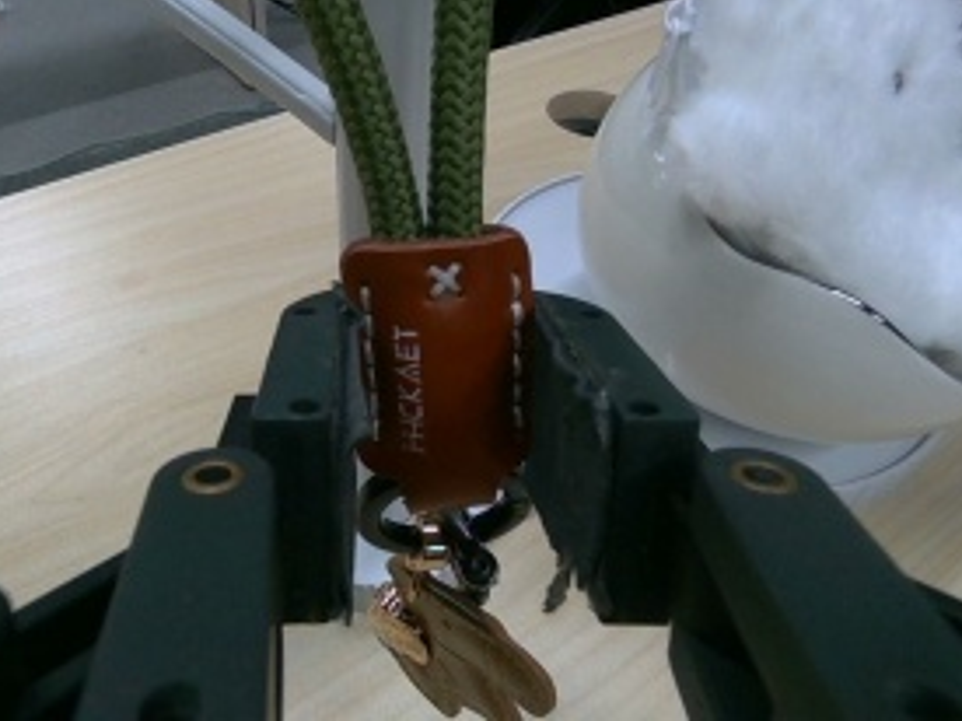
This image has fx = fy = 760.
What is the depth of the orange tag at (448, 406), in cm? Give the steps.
Real size ≈ 3.3 cm
Edge pixels: (432, 240), (458, 505)
Size in the image = √((458 − 432)² + (505 − 240)²) = 266 px
Distance = focal length × real size ÷ size in the image = 760 × 3.3 ÷ 266 = 9.4 cm
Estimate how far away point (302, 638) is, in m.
0.203
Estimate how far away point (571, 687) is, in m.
0.195
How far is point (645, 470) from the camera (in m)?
0.073
